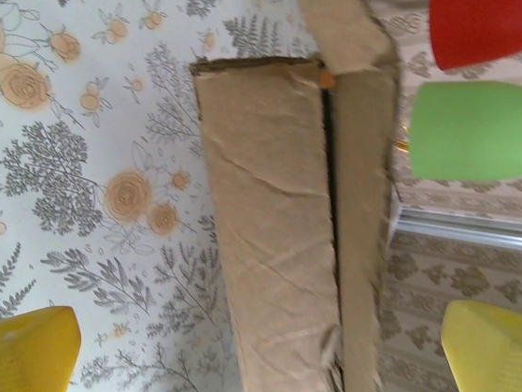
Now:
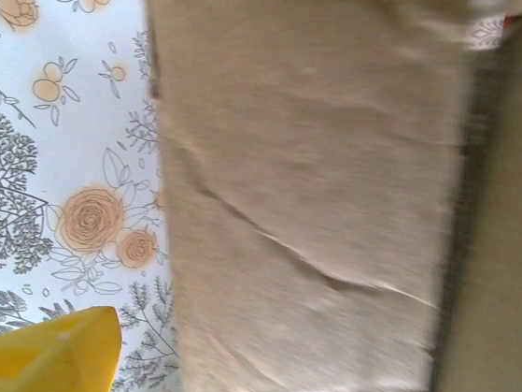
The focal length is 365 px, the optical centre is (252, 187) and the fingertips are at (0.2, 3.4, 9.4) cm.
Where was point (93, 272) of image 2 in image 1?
[132, 237]
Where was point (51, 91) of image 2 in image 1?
[93, 102]
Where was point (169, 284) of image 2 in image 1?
[190, 247]
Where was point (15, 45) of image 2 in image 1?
[67, 72]
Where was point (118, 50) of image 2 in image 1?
[135, 68]
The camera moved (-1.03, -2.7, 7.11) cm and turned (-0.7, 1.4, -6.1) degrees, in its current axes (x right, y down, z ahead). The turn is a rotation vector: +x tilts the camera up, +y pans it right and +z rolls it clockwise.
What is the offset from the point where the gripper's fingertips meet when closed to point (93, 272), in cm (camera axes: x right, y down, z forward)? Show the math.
Match in image 1: (132, 237)
Lens distortion: small
Corrected for the turn = (132, 237) rotated by (0.7, -1.4, 6.1) degrees = (118, 219)
Disparity in y = 219 - 272 = -53 px
Pixels from centre = 219 - 187 = 32 px
Depth = (focal length * move down - pixels from centre * move ahead) / disparity = (365 * (-2.7) - 32 * 7.11) / (-53) = (-985.5 - 227.52) / (-53) = -1213.02 / (-53) = 22.9 cm
Right of the camera = (x - centre x) * depth / focal length = (93 - 252) * 22.9 / 365 = -10.0 cm
Down from the camera = (y - centre y) * depth / focal length = (272 - 187) * 22.9 / 365 = 5.3 cm
Offset = (right, down, depth) - fingertips = (-10.0, 5.3, 22.9) - (0.2, 3.4, 9.4) = (-10.2, 1.9, 13.5) cm
Would the fingertips close on that exact spot? no
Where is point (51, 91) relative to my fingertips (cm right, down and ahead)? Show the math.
Match in image 1: (93, 102)
Lens distortion: small
Corrected for the turn = (93, 102) rotated by (0.7, -1.4, 6.1) degrees = (92, 79)
Disparity in x = 92 - 51 = 41 px
Pixels from centre = 92 - 252 = -160 px
Depth = (focal length * move right - pixels from centre * move ahead) / disparity = (365 * (-1.03) - (-160) * 7.11) / 41 = (-375.95 - (-1137.6)) / 41 = 761.65 / 41 = 18.6 cm
Right of the camera = (x - centre x) * depth / focal length = (51 - 252) * 18.6 / 365 = -10.2 cm
Down from the camera = (y - centre y) * depth / focal length = (91 - 187) * 18.6 / 365 = -4.9 cm
Offset = (right, down, depth) - fingertips = (-10.2, -4.9, 18.6) - (0.2, 3.4, 9.4) = (-10.4, -8.3, 9.2) cm
Would the fingertips close on that exact spot? no
